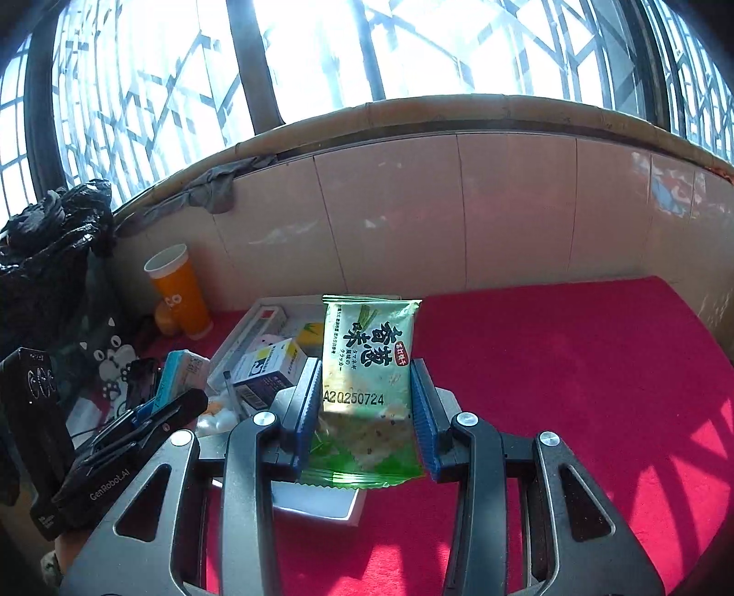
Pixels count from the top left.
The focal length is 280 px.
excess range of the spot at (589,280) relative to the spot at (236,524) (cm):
36
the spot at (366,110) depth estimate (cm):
34
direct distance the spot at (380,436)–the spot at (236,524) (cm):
7
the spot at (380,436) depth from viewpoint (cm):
10
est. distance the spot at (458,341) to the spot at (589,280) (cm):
31
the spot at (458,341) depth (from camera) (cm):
36
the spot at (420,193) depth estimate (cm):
37
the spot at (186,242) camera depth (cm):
45
